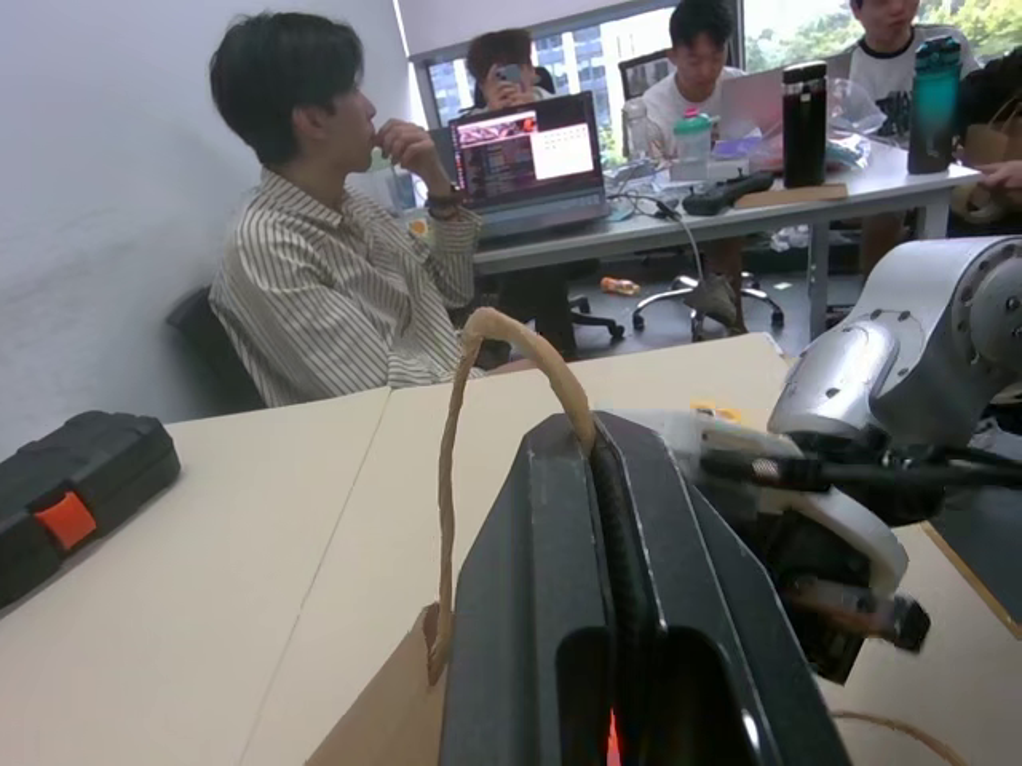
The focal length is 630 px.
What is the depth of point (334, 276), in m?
0.91
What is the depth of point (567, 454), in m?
0.08
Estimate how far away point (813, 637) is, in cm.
20.4
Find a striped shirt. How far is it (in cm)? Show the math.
Pixel: (331, 302)
Opposite edges: (217, 277), (452, 326)
Apparent span = √((452 − 217)² + (326 − 277)²) = 240 px
Actual span ≈ 36.8 cm
Distance = focal length × actual span / apparent span = 630 × 36.8 / 240 = 96.6 cm
